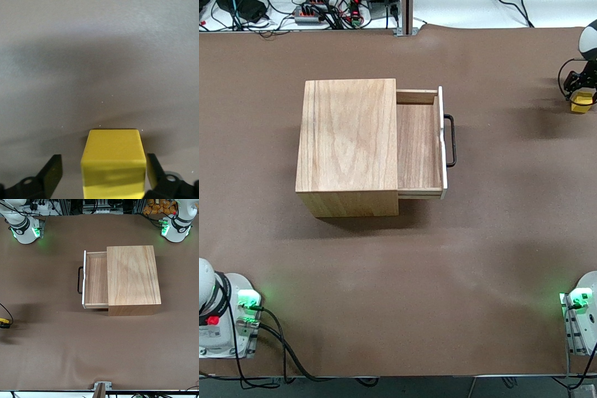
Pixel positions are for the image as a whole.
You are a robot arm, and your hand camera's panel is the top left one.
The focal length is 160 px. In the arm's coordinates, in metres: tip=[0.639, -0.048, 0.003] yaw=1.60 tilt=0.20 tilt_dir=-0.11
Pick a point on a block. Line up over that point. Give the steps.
Block: pixel (112, 159)
Going straight down, the gripper lands at: (104, 158)
Offset right in the picture ≈ 0.010 m
Offset up in the picture ≈ 0.020 m
Picture right, in the arm's axes = (cos(yaw), sin(yaw)) = (cos(1.60), sin(1.60)) = (-0.029, 1.000)
Picture up, in the arm's axes = (-sin(yaw), cos(yaw)) = (-1.000, -0.029)
Move = offset right * picture right + offset up * picture up = 0.010 * (-0.029, 1.000) + 0.020 * (-1.000, -0.029) = (-0.020, 0.009) m
Target = tip + move = (0.639, -0.048) + (-0.020, 0.009) = (0.619, -0.039) m
Length of the move = sqrt((-0.020)^2 + 0.009^2) = 0.022 m
Lined up before moving (within 0.02 m)? 0.022 >= 0.02, so no
